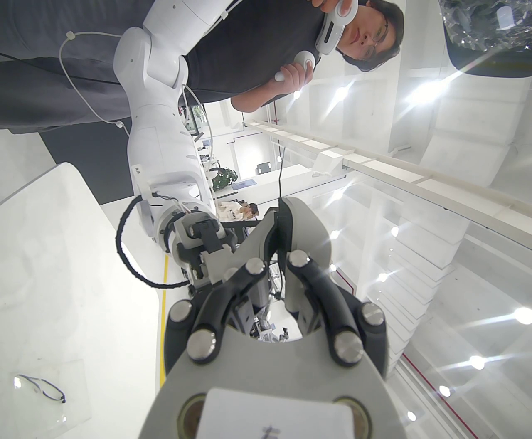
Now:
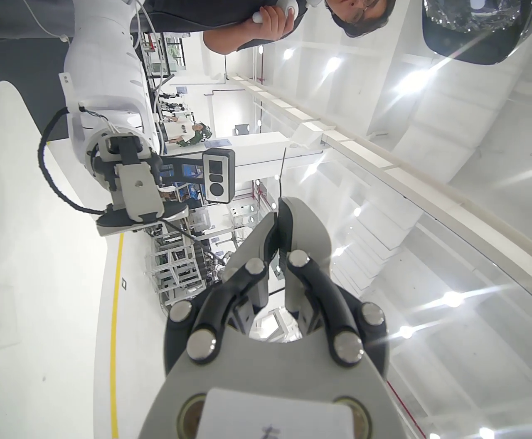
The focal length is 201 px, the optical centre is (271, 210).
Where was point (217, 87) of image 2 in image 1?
[237, 135]
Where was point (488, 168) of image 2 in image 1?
[529, 165]
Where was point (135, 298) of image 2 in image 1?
hidden
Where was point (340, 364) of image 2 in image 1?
on the gripper
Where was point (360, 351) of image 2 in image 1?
on the gripper
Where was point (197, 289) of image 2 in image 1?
hidden
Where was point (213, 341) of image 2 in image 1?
on the gripper
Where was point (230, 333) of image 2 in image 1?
on the gripper
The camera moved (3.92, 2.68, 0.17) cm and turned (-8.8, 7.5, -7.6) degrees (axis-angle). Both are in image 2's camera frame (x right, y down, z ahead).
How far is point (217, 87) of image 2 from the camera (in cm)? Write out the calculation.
Match in image 1: (237, 135)
Lens distortion: small
Corrected for the turn = (237, 135) rotated by (8.8, -7.5, 7.6) degrees = (219, 88)
Parallax in x = 219 − 217 = 2 px, too small to triangulate
Depth ≈ 536.7 cm
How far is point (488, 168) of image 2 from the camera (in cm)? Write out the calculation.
Match in image 1: (529, 165)
Lens distortion: too large to triangulate
Depth ≈ 183.6 cm
